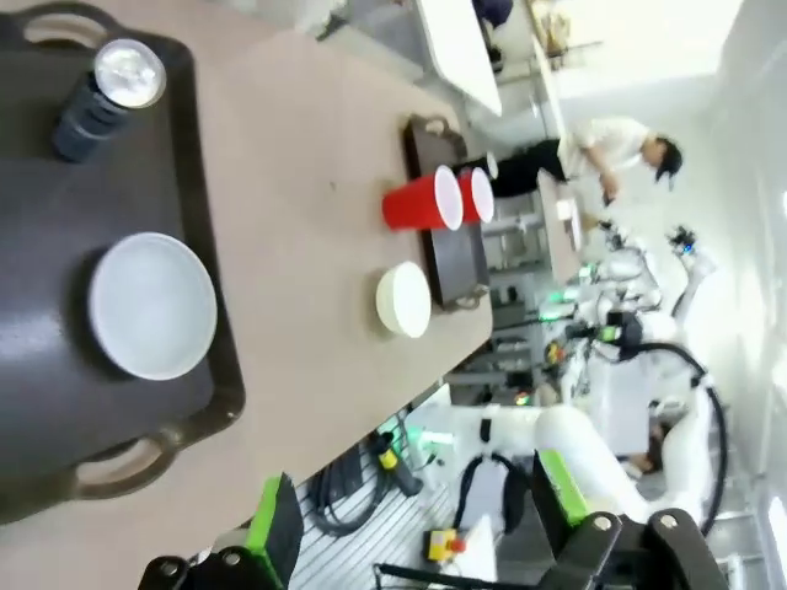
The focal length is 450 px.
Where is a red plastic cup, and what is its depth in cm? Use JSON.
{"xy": [427, 203], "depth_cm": 69.1}
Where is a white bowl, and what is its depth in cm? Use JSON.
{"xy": [151, 301], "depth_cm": 35.2}
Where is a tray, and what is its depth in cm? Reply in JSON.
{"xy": [71, 411], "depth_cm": 28.7}
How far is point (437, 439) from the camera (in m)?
1.002
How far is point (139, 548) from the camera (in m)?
0.331
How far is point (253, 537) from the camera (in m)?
0.096
